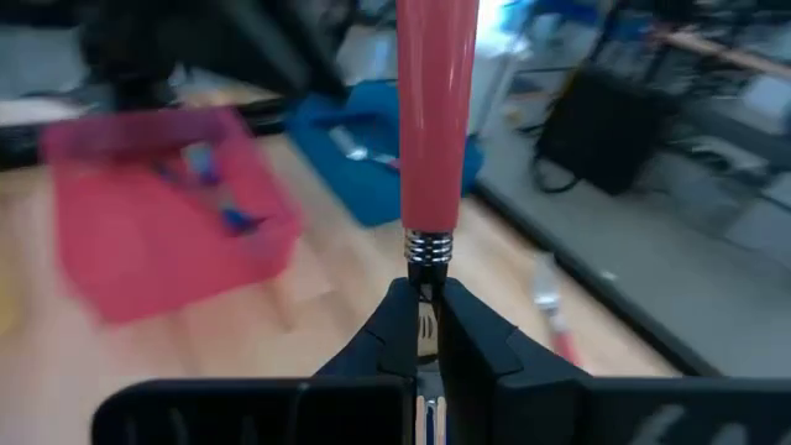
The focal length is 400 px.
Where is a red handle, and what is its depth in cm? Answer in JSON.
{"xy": [435, 20], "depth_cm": 7.3}
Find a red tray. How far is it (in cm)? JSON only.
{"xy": [119, 204], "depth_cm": 43.0}
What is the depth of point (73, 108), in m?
0.549
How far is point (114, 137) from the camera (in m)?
0.460
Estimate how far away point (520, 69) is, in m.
3.722
